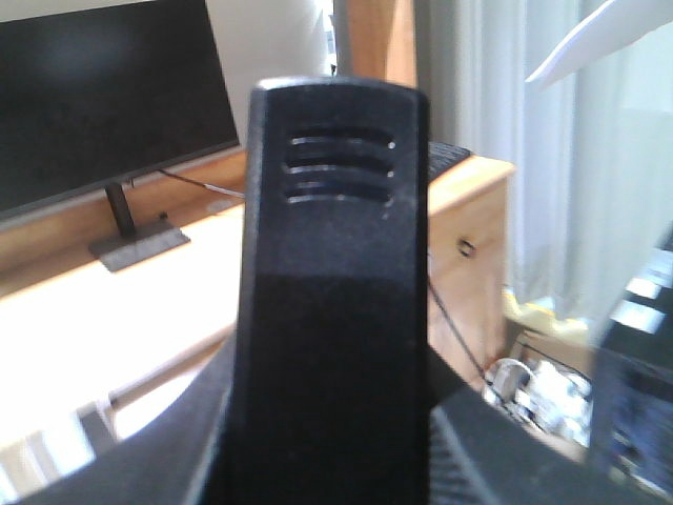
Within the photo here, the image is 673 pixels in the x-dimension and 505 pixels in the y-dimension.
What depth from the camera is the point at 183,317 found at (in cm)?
79.6

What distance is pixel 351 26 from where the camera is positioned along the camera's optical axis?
143.8 cm

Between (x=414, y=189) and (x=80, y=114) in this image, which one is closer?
(x=414, y=189)

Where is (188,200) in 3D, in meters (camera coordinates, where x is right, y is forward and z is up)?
(-0.330, 1.266, 0.066)

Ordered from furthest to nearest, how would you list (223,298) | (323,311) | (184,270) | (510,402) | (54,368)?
1. (510,402)
2. (184,270)
3. (223,298)
4. (54,368)
5. (323,311)

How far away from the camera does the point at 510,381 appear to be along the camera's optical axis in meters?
1.387

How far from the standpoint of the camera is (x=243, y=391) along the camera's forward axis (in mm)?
86

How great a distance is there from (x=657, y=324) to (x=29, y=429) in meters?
0.915

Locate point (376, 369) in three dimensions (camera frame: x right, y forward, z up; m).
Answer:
(0.008, 0.083, -0.023)

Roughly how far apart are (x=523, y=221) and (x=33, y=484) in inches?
58.14

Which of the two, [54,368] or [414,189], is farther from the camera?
[54,368]

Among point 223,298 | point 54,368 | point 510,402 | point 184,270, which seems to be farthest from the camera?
point 510,402

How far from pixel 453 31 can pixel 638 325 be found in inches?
43.57

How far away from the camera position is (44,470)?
2.335 ft

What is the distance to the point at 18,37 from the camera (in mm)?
844

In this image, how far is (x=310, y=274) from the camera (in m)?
0.082

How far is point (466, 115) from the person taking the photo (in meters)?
1.709

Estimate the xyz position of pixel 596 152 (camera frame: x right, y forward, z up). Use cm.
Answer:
(72.0, 139.7, 20.0)

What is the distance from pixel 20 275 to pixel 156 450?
3.654 feet

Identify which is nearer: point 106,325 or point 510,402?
point 106,325

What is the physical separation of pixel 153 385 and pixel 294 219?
754mm

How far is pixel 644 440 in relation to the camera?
2.695 feet

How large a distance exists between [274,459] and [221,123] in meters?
1.045
